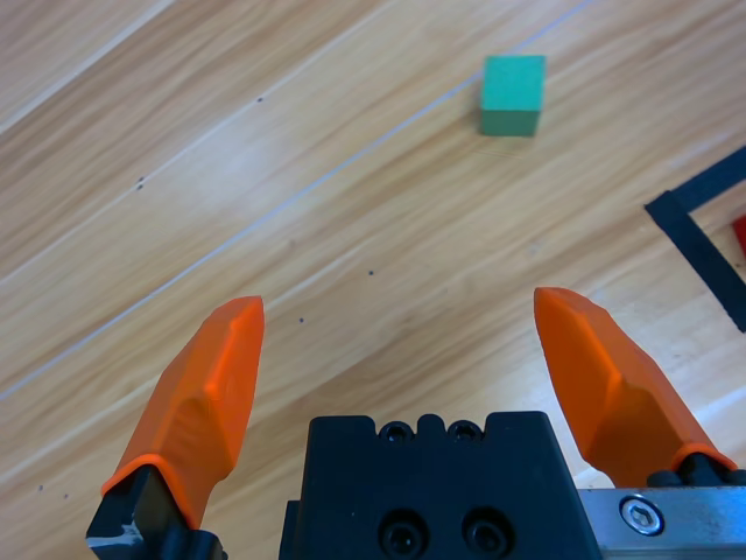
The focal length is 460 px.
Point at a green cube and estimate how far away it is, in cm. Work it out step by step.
Location: (513, 95)
Edges: (509, 136), (514, 55)
Size in pixels = √((514 - 509)² + (136 - 55)²) = 81 px
Real size ≈ 5.4 cm
Distance from the camera = focal length · real size / size in pixels = 460 · 5.4 / 81 = 30.7 cm
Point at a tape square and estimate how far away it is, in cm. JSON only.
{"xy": [699, 239], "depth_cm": 30.6}
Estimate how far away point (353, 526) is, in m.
0.064
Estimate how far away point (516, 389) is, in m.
0.321
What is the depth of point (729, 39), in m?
0.318
